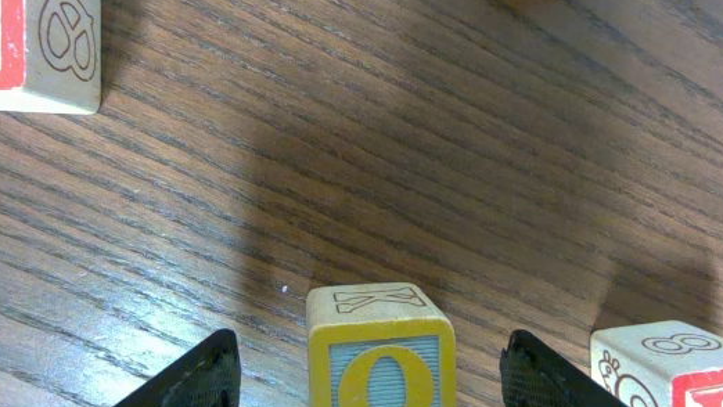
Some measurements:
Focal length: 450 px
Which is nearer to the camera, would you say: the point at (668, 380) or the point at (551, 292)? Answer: Weighing the point at (668, 380) against the point at (551, 292) for camera distance, the nearer is the point at (668, 380).
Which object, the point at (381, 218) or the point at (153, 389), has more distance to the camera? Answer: Given the point at (381, 218) and the point at (153, 389), the farther one from the lens is the point at (381, 218).
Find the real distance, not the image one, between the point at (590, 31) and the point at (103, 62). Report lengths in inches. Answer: The estimated distance from the point at (103, 62) to the point at (590, 31) is 5.1 inches.
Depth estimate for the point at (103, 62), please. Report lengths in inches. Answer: The distance from the camera to the point at (103, 62) is 4.3 inches.
